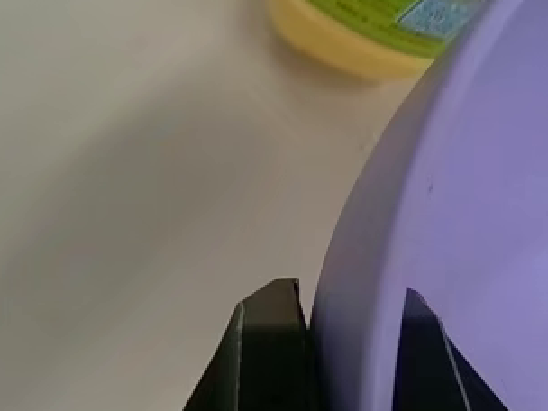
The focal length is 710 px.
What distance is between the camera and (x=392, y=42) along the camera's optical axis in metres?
0.202

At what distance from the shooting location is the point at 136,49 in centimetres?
22.8

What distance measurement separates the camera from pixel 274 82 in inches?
9.46

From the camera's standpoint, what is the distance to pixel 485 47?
0.071 metres

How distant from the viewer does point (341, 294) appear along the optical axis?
74 millimetres

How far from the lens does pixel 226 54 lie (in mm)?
237

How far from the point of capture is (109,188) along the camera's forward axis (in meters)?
0.215

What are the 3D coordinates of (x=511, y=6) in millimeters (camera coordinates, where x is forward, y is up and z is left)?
(73, 20, -24)

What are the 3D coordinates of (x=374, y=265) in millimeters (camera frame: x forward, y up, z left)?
(67, -6, -9)

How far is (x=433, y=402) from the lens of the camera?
0.065 metres

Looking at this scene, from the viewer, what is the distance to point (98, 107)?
22.0cm

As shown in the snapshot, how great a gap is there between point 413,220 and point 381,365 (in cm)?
1.3

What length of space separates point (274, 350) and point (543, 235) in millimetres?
77

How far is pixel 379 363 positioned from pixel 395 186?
17mm

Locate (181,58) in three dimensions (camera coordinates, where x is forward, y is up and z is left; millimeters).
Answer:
(232, 47, 30)

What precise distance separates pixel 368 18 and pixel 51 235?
108 millimetres

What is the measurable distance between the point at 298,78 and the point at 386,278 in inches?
7.28
